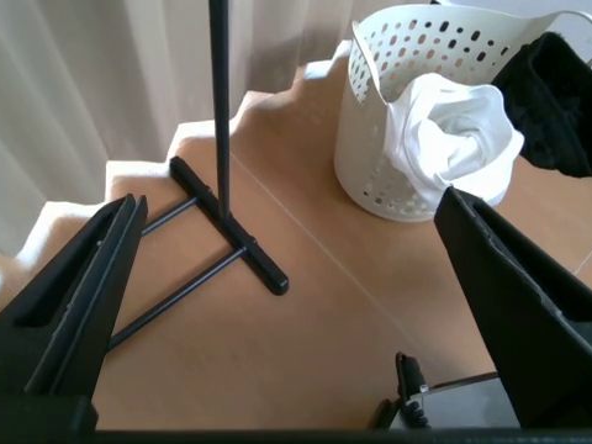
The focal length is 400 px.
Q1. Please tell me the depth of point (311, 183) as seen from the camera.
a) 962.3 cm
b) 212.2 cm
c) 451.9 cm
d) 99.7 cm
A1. d) 99.7 cm

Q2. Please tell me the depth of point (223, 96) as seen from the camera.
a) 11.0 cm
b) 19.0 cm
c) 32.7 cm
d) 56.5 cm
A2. d) 56.5 cm

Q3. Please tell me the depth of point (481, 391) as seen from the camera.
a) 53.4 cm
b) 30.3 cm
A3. a) 53.4 cm

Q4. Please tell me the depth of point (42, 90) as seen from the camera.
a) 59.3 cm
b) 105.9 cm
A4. a) 59.3 cm

